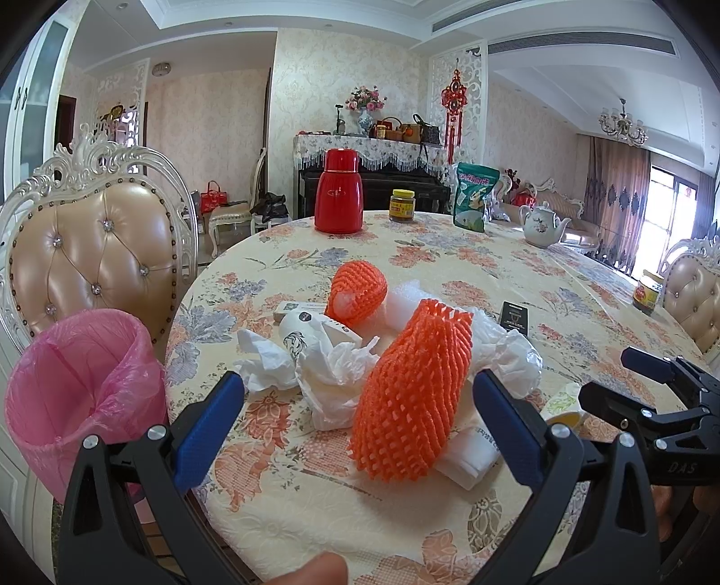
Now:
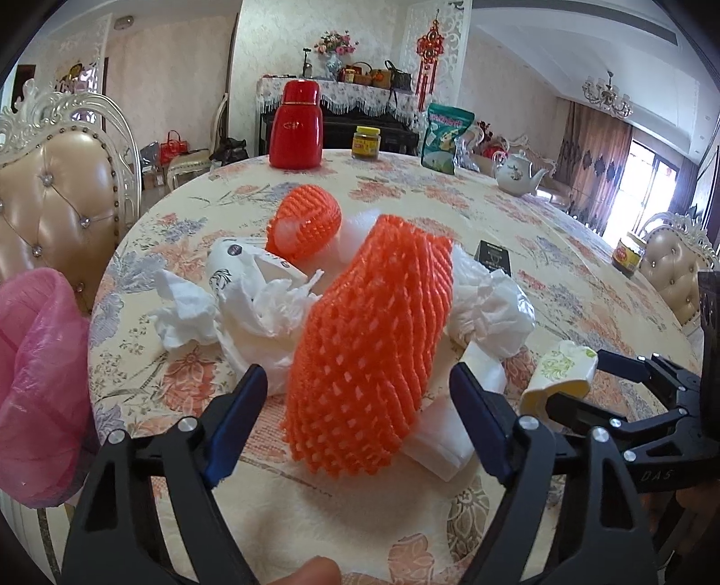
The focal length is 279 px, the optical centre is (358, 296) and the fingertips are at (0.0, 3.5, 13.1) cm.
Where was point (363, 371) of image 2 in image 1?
[412, 404]
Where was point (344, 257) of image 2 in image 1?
[391, 322]
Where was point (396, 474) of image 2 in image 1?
[430, 484]
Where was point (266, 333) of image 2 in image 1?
[337, 382]
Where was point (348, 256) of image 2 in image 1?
[395, 323]
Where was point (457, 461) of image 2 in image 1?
[476, 475]
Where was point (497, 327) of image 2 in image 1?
[510, 376]
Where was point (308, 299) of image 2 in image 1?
[368, 358]
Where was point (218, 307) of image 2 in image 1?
[299, 362]
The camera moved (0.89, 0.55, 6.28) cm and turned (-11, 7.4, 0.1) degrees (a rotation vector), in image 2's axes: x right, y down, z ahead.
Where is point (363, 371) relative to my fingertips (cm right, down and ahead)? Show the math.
Match in image 1: (412, 404)
Lens distortion: too large to triangulate
Estimated depth ≈ 9.2 cm
Right of the camera = (x − centre x) × depth / focal length = (363 − 358) × 9.2 / 279 = 0.2 cm
Down from the camera = (y − centre y) × depth / focal length = (371 − 296) × 9.2 / 279 = 2.5 cm
Offset = (right, down, depth) − fingertips = (0.2, 2.5, 9.2) − (0.0, 3.5, 13.1) = (0.2, -1.0, -3.9) cm
Between the fingers? no
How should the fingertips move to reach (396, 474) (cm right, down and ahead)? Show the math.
Match in image 1: (430, 484)
Lens distortion: too large to triangulate
Estimated depth ≈ 13.1 cm
Right of the camera ≈ 2.1 cm
Down from the camera ≈ 10.0 cm
Offset = (right, down, depth) − fingertips = (2.1, 10.0, 13.1) − (0.0, 3.5, 13.1) = (2.1, 6.5, 0.0) cm
Between the fingers? no
